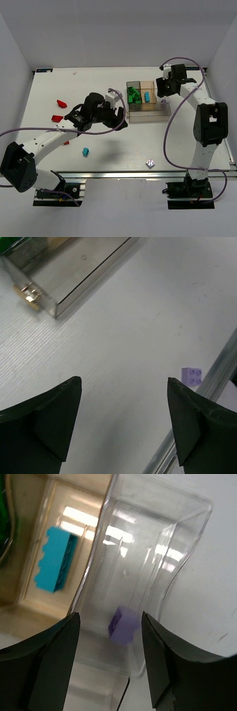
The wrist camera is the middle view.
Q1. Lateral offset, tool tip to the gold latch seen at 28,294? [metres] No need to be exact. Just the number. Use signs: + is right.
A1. -0.12

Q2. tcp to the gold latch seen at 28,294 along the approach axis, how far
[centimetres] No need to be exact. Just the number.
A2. 14

